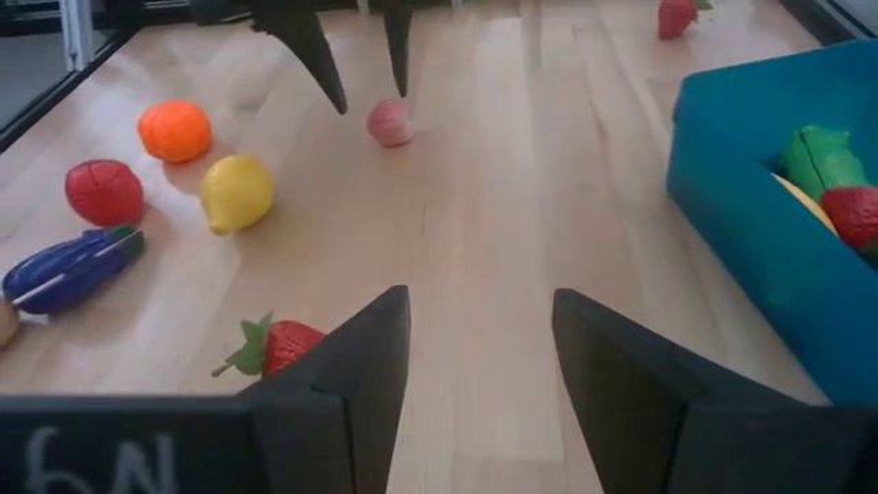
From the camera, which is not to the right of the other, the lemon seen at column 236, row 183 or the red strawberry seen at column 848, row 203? the lemon
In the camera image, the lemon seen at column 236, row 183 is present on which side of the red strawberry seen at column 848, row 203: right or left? left
